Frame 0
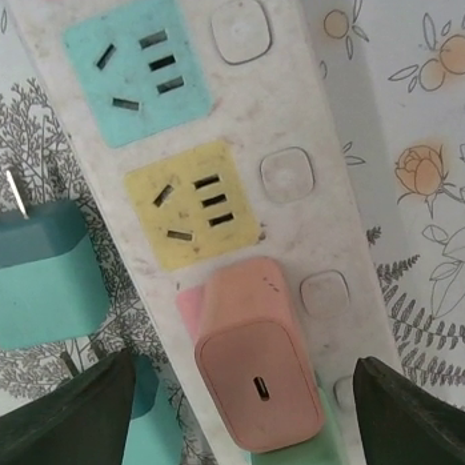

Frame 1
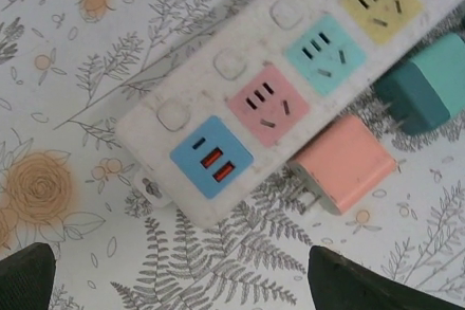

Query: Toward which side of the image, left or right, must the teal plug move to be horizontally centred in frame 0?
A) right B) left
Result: A) right
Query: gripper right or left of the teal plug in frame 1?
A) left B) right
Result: A) left
